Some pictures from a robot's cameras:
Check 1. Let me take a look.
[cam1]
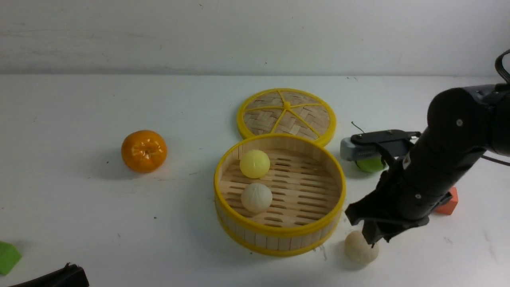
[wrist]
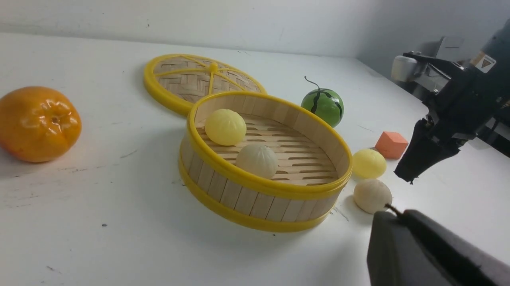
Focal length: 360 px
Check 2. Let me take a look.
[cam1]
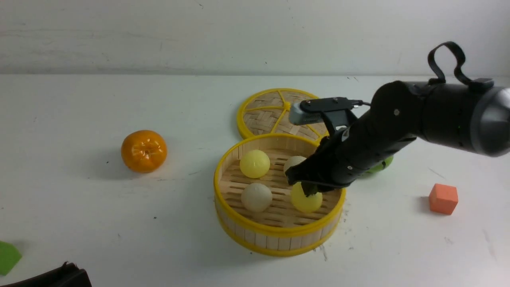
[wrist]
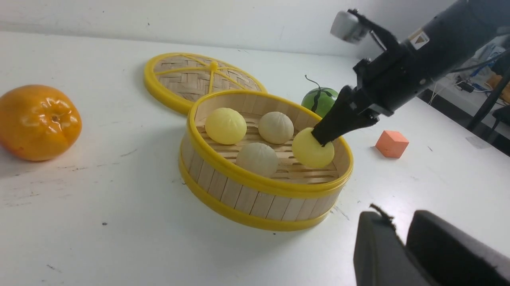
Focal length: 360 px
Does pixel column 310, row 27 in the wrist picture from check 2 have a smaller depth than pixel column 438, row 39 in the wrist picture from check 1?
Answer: yes
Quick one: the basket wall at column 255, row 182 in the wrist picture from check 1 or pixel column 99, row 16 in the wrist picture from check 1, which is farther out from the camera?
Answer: pixel column 99, row 16 in the wrist picture from check 1
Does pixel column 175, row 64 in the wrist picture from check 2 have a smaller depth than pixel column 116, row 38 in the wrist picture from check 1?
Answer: yes
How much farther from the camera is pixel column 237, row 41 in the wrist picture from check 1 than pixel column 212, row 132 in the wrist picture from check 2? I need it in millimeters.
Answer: 410 mm
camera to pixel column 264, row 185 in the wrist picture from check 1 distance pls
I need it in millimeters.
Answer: around 373 mm
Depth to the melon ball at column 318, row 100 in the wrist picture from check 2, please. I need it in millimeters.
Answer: around 595 mm
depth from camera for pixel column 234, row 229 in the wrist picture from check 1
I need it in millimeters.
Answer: around 394 mm
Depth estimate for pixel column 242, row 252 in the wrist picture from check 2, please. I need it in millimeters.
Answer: around 370 mm
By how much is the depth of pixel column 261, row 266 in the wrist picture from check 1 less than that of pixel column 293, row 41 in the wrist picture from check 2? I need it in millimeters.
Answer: 596 mm
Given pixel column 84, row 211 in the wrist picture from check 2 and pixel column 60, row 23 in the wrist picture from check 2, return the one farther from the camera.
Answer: pixel column 60, row 23 in the wrist picture from check 2
